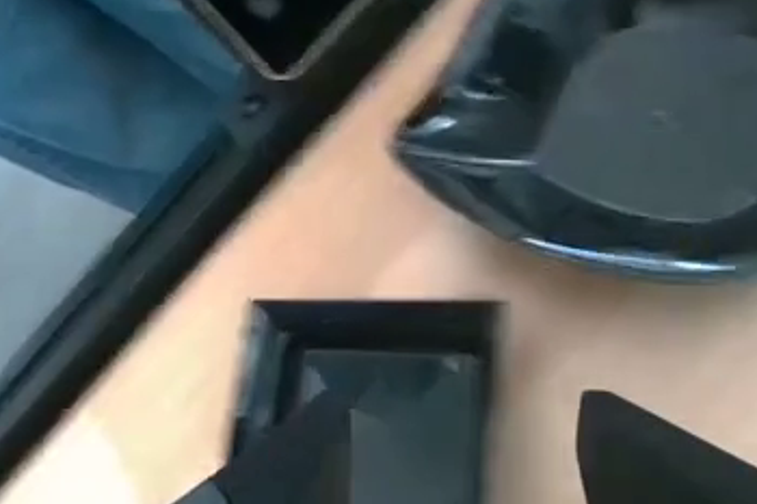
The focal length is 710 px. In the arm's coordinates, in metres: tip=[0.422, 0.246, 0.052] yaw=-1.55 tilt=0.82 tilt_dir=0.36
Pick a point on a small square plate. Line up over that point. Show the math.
Small square plate: at (388, 444)
Going straight down, the gripper lands at: (511, 480)
Error right in the image ≈ -0.027 m
Error up in the image ≈ 0.010 m
Image right, in the arm's axes = (cos(yaw), sin(yaw)) = (cos(-1.55), sin(-1.55)) = (0.021, -1.000)
Image up, in the arm's axes = (-sin(yaw), cos(yaw)) = (1.000, 0.021)
Move = error right · image right + error up · image up = -0.027 · (0.021, -1.000) + 0.010 · (1.000, 0.021) = (0.009, 0.027) m
Target = tip + move = (0.422, 0.246) + (0.009, 0.027) = (0.431, 0.273) m
Distance to move = √(0.009² + 0.027²) = 0.028 m
Lined up before the move (within 0.02 m)? 0.028 ≥ 0.02, so no
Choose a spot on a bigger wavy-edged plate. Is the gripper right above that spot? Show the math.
Bigger wavy-edged plate: at (714, 109)
Going straight down, the gripper lands at: (511, 480)
Error right in the image ≈ 0.050 m
Error up in the image ≈ 0.069 m
Image right, in the arm's axes = (cos(yaw), sin(yaw)) = (cos(-1.55), sin(-1.55)) = (0.021, -1.000)
Image up, in the arm's axes = (-sin(yaw), cos(yaw)) = (1.000, 0.021)
Move = error right · image right + error up · image up = 0.050 · (0.021, -1.000) + 0.069 · (1.000, 0.021) = (0.070, -0.049) m
Target = tip + move = (0.422, 0.246) + (0.070, -0.049) = (0.492, 0.197) m
Distance to move = √(0.070² + (-0.049)²) = 0.085 m
Lined up (within 0.02 m)? 0.085 ≥ 0.02, so no
